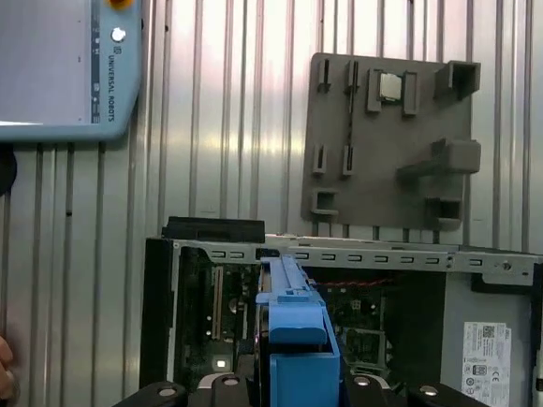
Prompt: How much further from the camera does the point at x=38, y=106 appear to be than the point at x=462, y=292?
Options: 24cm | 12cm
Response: 12cm

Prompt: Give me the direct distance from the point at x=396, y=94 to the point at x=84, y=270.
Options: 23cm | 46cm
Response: 46cm

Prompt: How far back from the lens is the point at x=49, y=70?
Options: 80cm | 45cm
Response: 45cm

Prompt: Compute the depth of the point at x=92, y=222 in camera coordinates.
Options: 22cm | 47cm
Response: 47cm

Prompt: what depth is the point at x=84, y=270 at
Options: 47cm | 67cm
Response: 47cm

